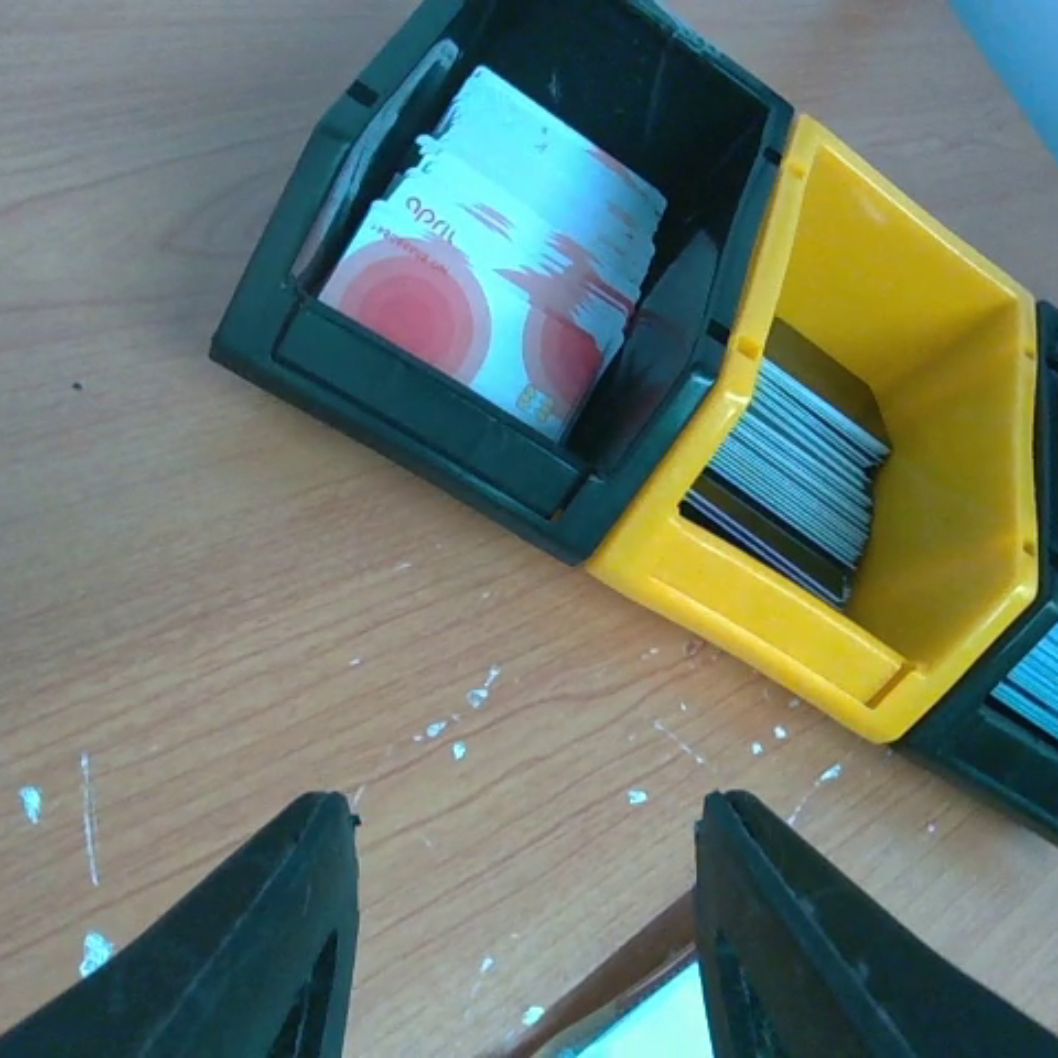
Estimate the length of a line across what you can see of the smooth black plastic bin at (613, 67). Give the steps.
Real size ≈ 12.0 cm
Opposite edges: (324, 119), (724, 347)
Apparent size = sqrt((724 - 324)^2 + (347 - 119)^2) = 460 px
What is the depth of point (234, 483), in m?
0.245
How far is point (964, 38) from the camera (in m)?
0.592
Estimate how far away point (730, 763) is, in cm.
28.3
